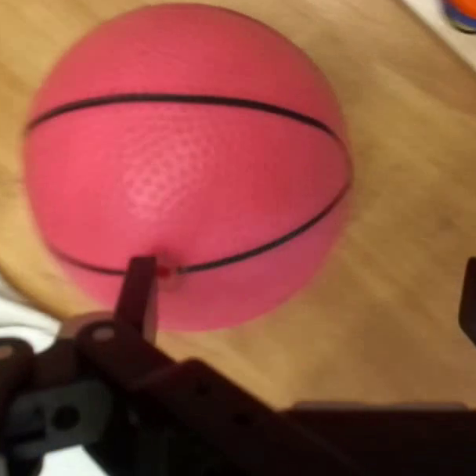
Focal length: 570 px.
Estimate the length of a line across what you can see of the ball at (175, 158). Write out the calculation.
True size ≈ 10.3 cm
Opposite edges: (43, 82), (330, 249)
Size in pixels = √((330 - 43)² + (249 - 82)²) = 332 px
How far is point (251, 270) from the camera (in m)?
0.168
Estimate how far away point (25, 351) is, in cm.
10.8
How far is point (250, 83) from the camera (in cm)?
16.0
